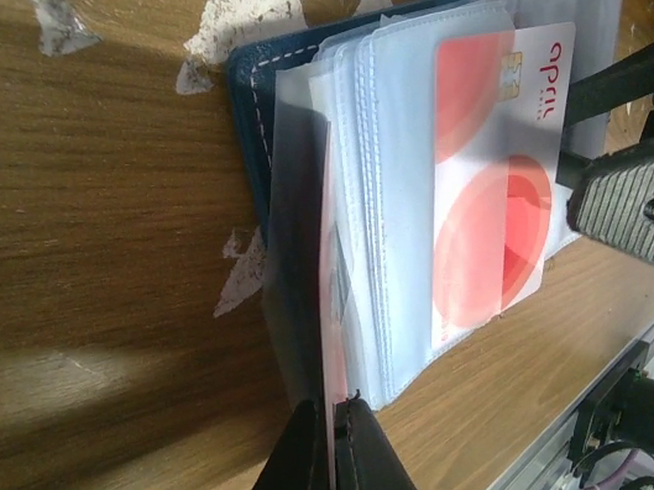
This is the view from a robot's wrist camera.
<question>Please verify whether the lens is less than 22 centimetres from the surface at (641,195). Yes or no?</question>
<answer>Yes</answer>
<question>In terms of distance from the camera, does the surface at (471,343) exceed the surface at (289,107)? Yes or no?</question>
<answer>Yes</answer>
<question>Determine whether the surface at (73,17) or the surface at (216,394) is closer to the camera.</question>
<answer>The surface at (73,17)</answer>
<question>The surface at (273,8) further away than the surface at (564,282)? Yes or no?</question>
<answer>No</answer>
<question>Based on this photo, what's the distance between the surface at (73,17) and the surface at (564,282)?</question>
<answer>25.8 centimetres</answer>
